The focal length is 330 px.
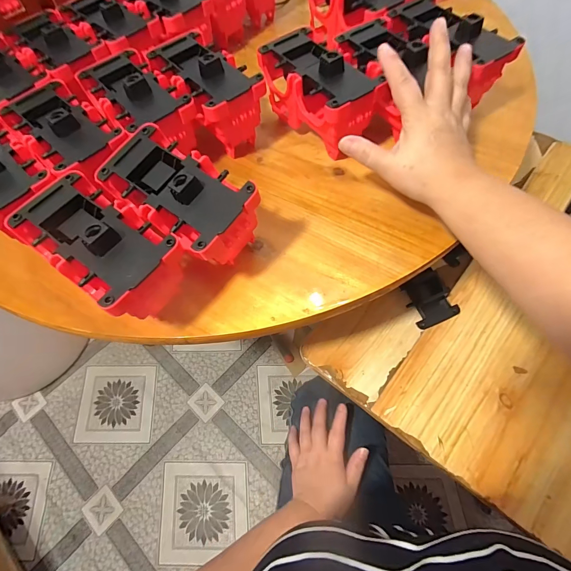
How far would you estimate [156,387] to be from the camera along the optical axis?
103.2 centimetres

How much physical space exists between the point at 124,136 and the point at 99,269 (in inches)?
6.30

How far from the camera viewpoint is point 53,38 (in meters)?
0.431

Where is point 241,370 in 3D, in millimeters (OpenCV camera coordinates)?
(-137, 268, 1041)

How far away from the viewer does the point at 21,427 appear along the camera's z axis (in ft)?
3.234

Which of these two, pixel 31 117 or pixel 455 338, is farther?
pixel 455 338

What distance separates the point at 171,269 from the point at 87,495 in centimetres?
94.7

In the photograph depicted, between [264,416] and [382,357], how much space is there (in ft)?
1.947

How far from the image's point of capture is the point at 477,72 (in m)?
0.360

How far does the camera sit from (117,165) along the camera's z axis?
1.057 feet

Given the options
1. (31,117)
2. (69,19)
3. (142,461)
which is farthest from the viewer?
(142,461)

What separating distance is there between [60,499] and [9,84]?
99.9cm

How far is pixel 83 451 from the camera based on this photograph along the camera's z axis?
0.952m

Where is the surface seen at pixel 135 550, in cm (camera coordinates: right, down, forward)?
(-37.8, 67.0, 83.9)

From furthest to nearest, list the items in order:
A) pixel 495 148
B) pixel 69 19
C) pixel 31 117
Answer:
pixel 69 19
pixel 495 148
pixel 31 117

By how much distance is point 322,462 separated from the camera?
0.477m

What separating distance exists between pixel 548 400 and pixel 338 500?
0.312m

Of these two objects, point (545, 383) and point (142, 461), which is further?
point (142, 461)

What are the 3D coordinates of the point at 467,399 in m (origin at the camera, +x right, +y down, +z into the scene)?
(0.249, 0.156, 0.455)

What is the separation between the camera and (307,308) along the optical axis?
1.100 ft

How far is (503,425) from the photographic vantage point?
43.5 cm

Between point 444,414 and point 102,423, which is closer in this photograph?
point 444,414
